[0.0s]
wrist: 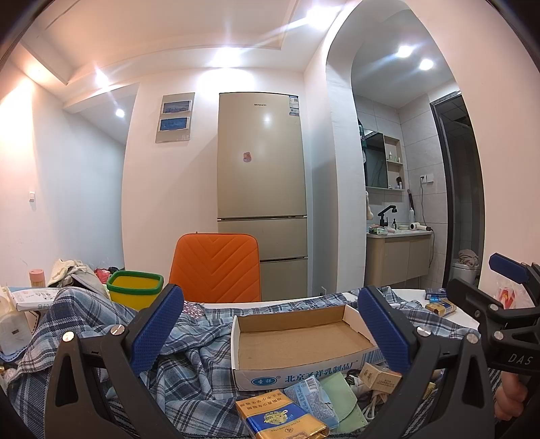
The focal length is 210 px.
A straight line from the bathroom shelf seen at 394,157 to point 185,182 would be 209cm long.
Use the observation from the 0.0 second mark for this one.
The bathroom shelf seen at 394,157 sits 186cm from the camera.
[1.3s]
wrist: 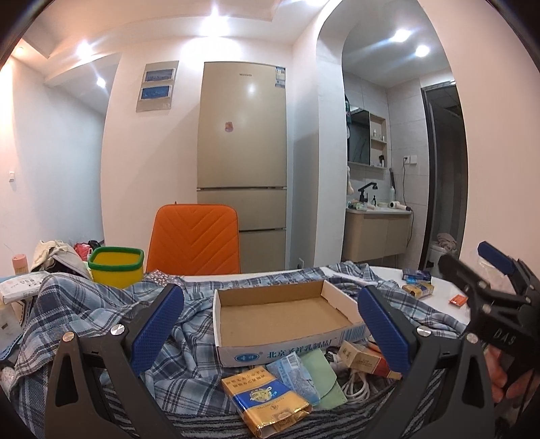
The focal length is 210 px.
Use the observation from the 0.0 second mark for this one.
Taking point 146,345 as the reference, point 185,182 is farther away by 151cm.
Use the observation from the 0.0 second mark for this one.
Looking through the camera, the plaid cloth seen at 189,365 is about 25cm away.
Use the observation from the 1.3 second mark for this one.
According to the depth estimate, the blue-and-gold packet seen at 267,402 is 14cm from the camera.
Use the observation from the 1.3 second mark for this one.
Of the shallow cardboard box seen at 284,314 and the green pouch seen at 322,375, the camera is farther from the shallow cardboard box.
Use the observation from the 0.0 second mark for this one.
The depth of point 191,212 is 160cm.
